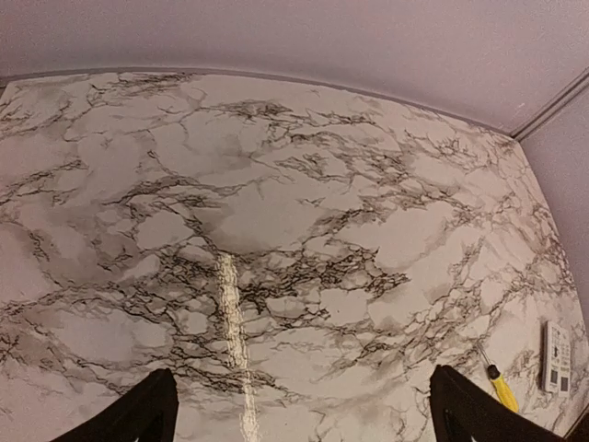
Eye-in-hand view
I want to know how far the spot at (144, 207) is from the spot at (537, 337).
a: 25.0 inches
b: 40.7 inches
a
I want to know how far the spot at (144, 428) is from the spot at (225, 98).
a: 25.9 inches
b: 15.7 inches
b
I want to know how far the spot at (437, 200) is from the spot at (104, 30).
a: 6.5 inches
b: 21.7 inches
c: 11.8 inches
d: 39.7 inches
b
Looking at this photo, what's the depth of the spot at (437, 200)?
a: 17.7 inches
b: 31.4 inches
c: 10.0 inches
a
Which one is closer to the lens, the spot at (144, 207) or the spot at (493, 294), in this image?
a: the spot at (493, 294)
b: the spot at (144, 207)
b
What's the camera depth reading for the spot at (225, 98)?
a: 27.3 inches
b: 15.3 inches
b
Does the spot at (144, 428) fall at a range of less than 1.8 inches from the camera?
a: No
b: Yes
a
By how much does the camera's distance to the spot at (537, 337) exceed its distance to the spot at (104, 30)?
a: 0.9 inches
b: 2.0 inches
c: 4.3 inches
c
